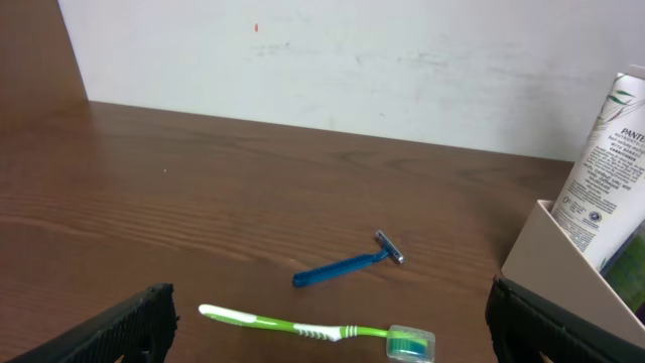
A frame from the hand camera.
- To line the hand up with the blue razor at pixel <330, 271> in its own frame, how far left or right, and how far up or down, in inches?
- right by 0.3 inches and down by 5.7 inches
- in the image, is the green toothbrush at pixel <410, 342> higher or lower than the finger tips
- lower
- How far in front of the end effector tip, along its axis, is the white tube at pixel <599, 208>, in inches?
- 5.5 inches
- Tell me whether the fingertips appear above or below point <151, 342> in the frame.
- above
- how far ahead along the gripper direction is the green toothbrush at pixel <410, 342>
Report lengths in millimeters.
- 102 millimeters
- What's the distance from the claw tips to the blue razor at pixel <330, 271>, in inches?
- 9.0 inches
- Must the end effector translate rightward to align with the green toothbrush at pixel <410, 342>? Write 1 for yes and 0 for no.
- 1
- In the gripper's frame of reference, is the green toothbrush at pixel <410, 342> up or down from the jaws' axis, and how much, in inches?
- down by 5.9 inches
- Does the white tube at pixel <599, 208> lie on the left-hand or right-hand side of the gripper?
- right
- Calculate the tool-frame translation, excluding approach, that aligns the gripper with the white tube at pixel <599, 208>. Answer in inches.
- right by 8.1 inches and down by 2.0 inches
